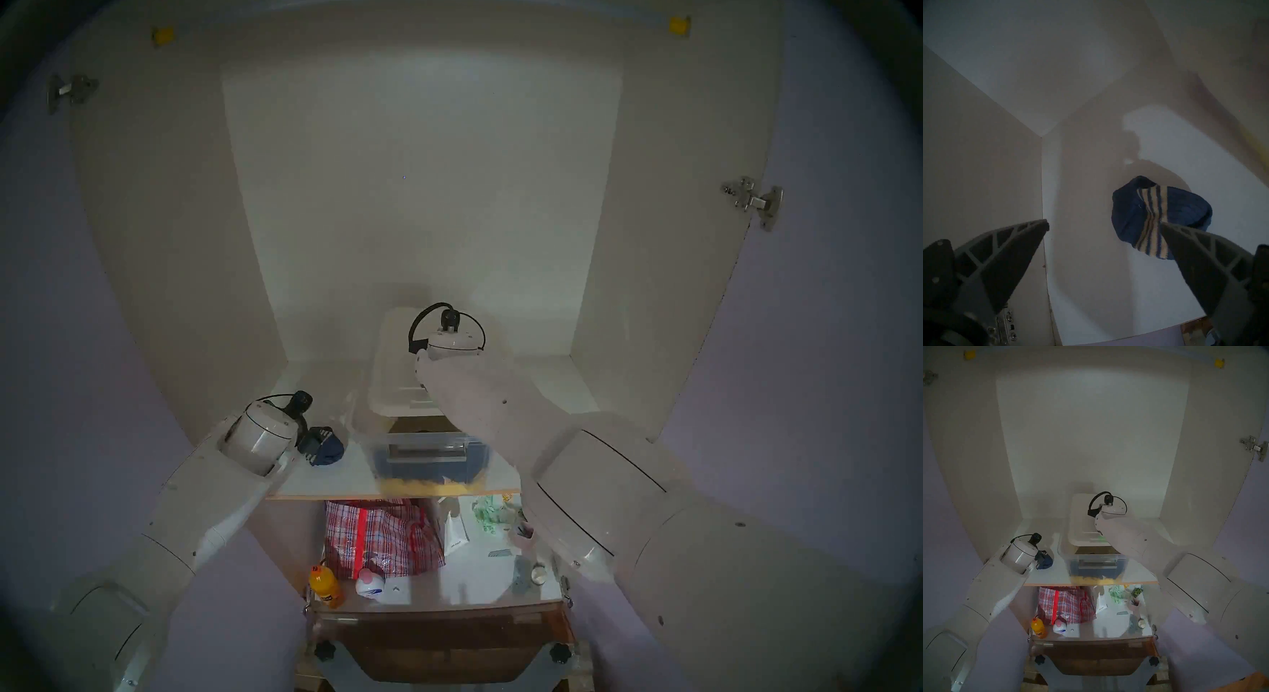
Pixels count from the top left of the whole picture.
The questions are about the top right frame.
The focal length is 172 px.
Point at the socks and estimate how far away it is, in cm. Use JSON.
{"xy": [1155, 215], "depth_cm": 19.3}
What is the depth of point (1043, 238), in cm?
35.4
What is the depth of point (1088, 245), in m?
0.29
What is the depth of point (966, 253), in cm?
6.0
